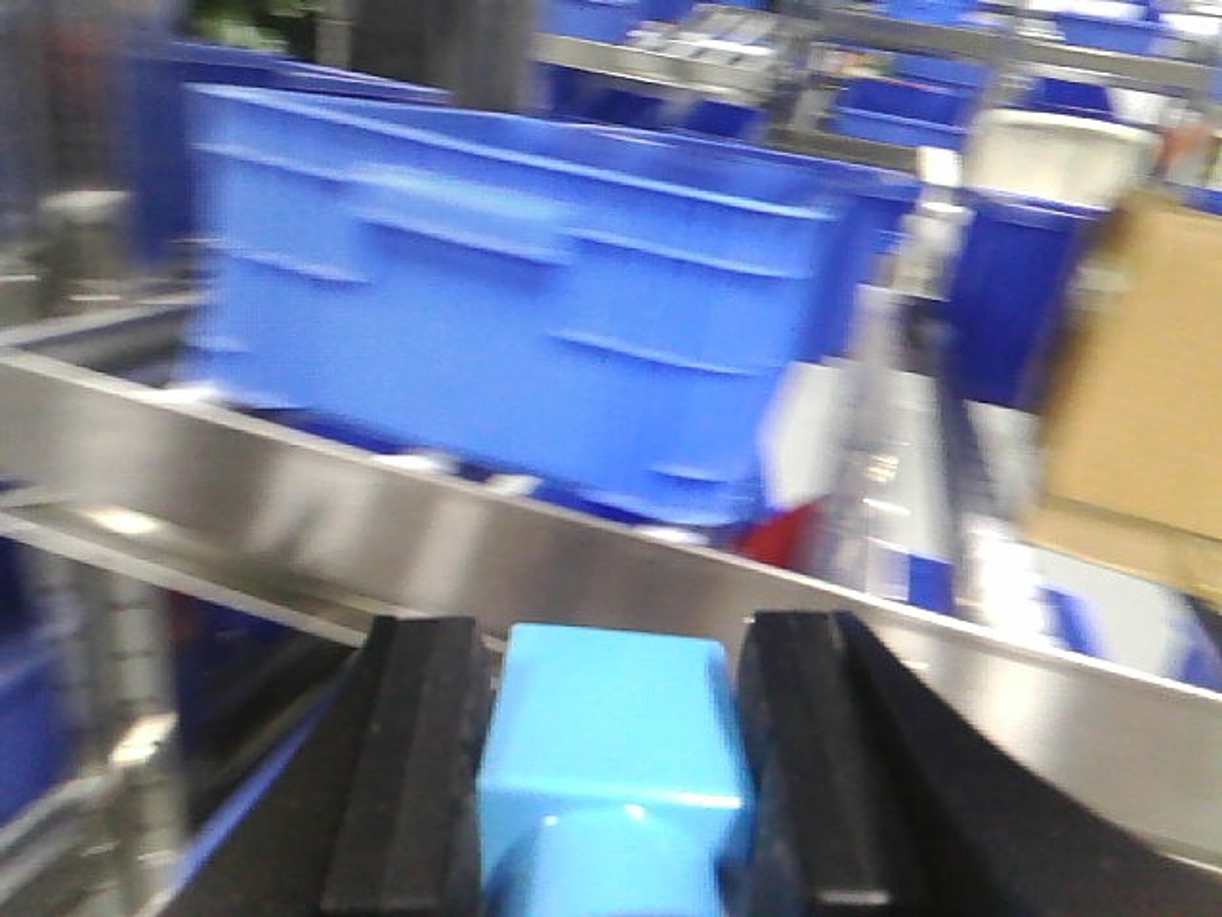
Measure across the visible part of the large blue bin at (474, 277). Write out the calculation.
Physical size: about 31.5 cm
Endpoints: (208, 211), (792, 357)
Size in pixels = sqrt((792 - 208)^2 + (357 - 211)^2) = 602 px
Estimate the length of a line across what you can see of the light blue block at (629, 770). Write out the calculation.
Physical size: about 2.8 cm
Endpoints: (482, 770), (747, 770)
Size in pixels = 747 - 482 = 265 px
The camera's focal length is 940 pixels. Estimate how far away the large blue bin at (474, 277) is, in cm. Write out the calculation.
Depth = focal length * physical size / size in pixels = 940 * 31.5 / 602 = 49.2 cm
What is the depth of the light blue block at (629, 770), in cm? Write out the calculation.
Depth = focal length * physical size / size in pixels = 940 * 2.8 / 265 = 9.9 cm
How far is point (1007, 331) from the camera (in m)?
0.909
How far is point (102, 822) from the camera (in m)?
0.828
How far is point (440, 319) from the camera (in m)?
0.482
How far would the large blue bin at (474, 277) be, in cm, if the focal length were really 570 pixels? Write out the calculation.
Depth = focal length * physical size / size in pixels = 570 * 31.5 / 602 = 29.8 cm
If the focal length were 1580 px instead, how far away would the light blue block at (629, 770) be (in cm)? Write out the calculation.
Depth = focal length * physical size / size in pixels = 1580 * 2.8 / 265 = 16.7 cm
